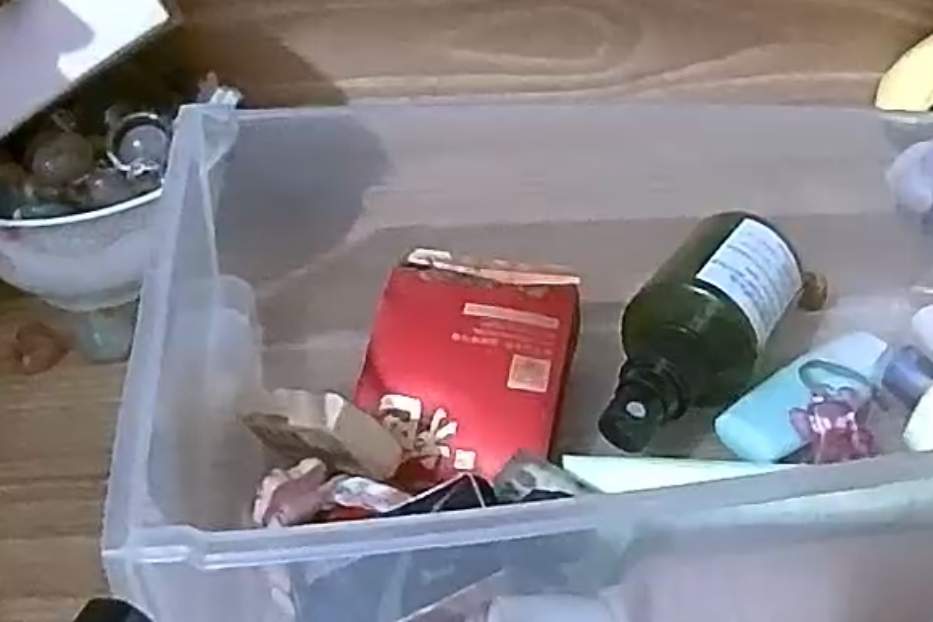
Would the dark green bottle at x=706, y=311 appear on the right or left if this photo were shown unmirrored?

right

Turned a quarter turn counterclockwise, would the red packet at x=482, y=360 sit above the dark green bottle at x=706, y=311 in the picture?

no

